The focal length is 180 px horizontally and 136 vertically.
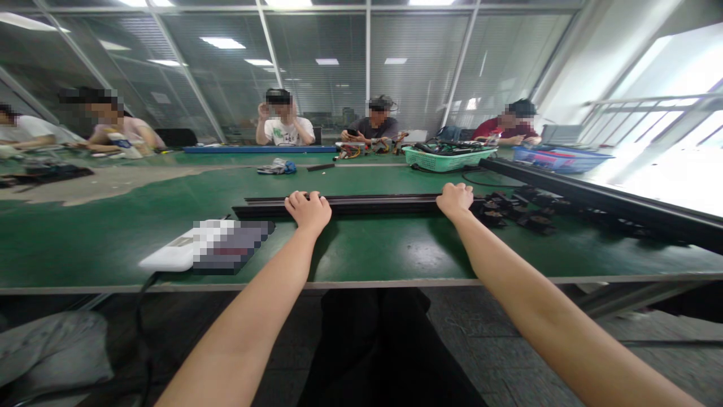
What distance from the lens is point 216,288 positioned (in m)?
0.25

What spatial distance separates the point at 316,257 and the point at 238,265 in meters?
0.12

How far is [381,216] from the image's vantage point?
42.8 centimetres

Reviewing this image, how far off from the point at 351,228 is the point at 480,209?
345mm

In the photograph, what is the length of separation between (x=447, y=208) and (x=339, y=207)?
0.25 metres

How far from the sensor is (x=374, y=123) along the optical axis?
1.60 metres

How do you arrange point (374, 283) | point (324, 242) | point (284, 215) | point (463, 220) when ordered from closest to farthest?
point (374, 283), point (463, 220), point (324, 242), point (284, 215)

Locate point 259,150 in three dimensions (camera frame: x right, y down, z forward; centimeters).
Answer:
(-76.6, -56.8, 128.3)

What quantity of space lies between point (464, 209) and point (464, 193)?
66mm

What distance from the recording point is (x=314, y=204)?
385 millimetres

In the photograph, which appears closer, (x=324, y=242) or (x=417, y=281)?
(x=417, y=281)

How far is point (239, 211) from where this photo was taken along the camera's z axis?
1.437 ft

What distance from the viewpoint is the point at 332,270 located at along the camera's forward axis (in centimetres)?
29.9

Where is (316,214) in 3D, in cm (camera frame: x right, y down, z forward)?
(-9.8, 1.3, 36.1)

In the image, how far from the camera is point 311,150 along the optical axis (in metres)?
1.25

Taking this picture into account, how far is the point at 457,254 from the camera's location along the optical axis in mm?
331

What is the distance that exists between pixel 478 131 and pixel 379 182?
1721mm

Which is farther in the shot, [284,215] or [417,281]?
[284,215]

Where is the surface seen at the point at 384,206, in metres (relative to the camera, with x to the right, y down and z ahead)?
(0.052, -0.009, 0.450)

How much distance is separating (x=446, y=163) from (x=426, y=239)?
56.9 cm

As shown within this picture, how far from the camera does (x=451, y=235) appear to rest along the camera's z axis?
385 mm

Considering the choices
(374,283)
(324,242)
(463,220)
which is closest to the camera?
(374,283)
